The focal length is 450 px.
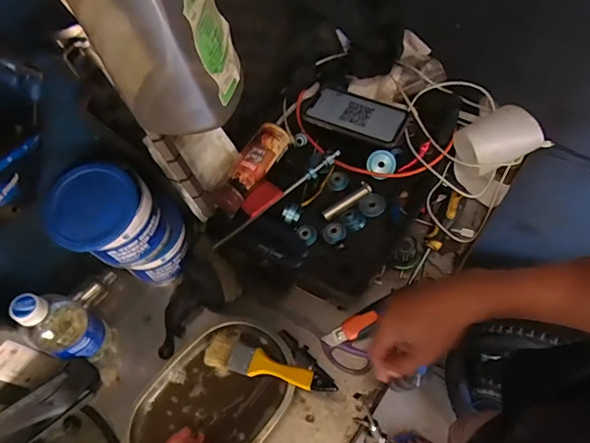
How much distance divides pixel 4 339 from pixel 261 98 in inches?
17.78

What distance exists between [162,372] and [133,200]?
0.230m

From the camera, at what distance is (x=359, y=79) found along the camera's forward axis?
69.6cm

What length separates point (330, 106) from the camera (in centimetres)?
68.2

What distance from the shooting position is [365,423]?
1.757 ft

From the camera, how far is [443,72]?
0.687 metres

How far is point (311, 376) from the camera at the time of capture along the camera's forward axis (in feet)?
1.787

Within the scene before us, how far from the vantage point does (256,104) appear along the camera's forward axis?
0.707 metres

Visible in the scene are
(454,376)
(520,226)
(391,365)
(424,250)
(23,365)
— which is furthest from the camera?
(454,376)

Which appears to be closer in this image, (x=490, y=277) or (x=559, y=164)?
(x=490, y=277)

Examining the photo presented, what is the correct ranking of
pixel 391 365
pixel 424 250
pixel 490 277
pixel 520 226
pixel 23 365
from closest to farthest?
pixel 490 277 → pixel 391 365 → pixel 23 365 → pixel 424 250 → pixel 520 226

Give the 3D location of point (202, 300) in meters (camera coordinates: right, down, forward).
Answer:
(-0.127, 0.109, 0.635)

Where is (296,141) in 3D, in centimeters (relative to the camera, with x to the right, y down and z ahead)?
(0.4, -12.7, 71.5)

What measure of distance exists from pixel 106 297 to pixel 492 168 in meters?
0.587

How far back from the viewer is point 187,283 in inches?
24.80

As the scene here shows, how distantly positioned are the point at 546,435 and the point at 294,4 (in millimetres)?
594

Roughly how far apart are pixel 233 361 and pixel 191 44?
1.506ft

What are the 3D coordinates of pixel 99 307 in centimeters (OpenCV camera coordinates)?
(-27.5, 12.2, 66.4)

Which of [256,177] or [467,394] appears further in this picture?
[467,394]

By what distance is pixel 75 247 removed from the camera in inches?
20.17

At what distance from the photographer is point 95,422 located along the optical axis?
589 millimetres

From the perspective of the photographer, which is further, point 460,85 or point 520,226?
point 520,226

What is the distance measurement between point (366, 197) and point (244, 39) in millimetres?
276
